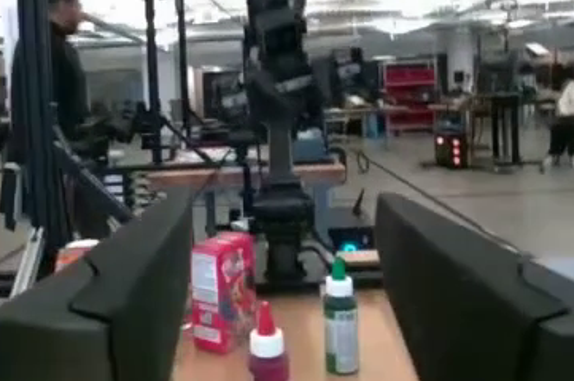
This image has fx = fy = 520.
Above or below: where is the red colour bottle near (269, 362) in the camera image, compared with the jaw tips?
Below

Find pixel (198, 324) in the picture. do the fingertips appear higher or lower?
Higher

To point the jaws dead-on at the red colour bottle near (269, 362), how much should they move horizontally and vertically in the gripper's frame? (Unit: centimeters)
1.1 centimeters to the right, 26.3 centimeters down

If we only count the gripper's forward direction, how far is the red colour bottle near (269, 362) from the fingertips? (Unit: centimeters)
Approximately 22.1 centimeters

